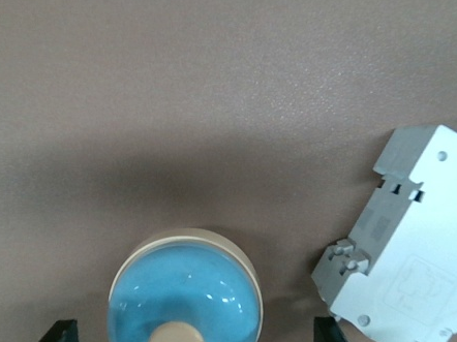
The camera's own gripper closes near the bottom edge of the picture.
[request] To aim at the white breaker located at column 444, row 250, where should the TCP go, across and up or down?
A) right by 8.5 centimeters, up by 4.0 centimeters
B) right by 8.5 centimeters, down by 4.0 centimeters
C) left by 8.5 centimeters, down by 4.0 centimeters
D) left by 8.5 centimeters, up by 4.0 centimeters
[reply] A
